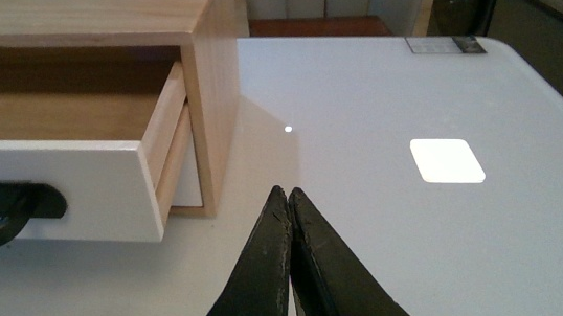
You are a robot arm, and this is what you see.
**Question:** How far am I from the drawer at [53, 186], measured at the fingertips?
**Answer:** 196 mm

